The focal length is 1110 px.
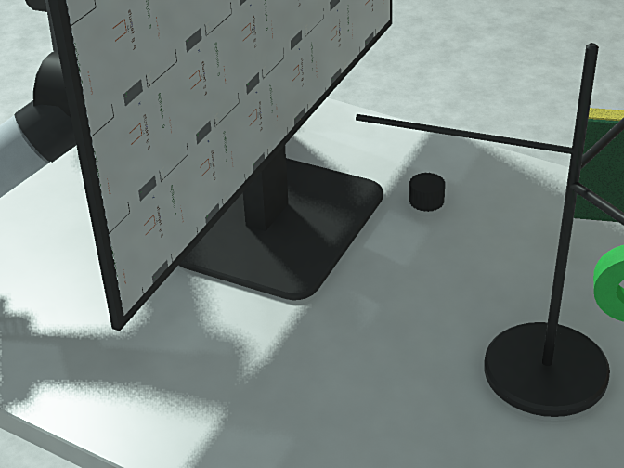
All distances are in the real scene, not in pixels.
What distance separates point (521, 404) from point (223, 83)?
0.40 metres

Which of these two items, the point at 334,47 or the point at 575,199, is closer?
the point at 575,199

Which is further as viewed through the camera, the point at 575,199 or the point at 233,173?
the point at 233,173

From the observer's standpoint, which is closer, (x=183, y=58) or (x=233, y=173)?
(x=183, y=58)

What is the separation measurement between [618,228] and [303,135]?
405 millimetres

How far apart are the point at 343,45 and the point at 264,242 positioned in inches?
9.68

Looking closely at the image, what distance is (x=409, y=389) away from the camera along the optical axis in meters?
1.04

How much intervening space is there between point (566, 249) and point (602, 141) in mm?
98

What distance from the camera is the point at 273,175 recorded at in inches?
47.30

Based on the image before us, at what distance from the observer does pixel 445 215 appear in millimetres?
1249

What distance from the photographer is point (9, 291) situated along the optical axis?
1.17m

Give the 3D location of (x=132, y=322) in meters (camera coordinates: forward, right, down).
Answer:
(1.126, -0.181, 0.089)

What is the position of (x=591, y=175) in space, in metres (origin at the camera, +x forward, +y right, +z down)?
(1.067, 0.270, -0.057)

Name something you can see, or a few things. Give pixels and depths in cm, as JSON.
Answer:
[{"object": "monitor", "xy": [210, 135], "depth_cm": 102.4}, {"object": "cap", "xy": [426, 191], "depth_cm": 124.2}, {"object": "sponge", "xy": [619, 164], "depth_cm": 105.3}]

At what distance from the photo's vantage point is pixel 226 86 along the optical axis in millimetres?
1028

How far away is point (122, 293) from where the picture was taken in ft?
3.12

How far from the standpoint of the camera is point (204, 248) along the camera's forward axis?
1.20m

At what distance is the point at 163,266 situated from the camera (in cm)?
100.8
